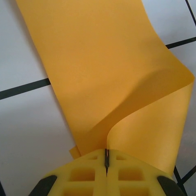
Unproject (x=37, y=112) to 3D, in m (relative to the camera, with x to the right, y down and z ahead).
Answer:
(-0.032, 0.008, 0.087)

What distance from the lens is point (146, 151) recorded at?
0.10 m

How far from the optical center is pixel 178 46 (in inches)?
5.66

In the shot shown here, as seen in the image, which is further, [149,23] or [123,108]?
[149,23]

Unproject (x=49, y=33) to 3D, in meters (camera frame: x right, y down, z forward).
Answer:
(-0.029, -0.038, 0.097)

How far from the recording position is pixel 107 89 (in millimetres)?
103

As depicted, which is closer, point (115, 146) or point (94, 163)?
point (94, 163)

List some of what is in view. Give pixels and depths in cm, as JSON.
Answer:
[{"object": "white gridded tabletop", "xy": [7, 134], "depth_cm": 7.9}]

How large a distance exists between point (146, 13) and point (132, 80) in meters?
0.07

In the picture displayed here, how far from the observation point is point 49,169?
8.4cm

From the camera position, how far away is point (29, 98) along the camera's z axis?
86 mm

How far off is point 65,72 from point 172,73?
88 millimetres

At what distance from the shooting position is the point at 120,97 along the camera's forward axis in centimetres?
10.6

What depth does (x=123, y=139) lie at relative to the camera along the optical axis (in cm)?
9.9

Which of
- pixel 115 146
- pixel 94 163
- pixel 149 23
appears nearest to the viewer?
pixel 94 163

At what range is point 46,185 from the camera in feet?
0.19

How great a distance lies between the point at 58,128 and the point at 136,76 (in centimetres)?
6.4

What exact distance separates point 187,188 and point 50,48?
0.14 m
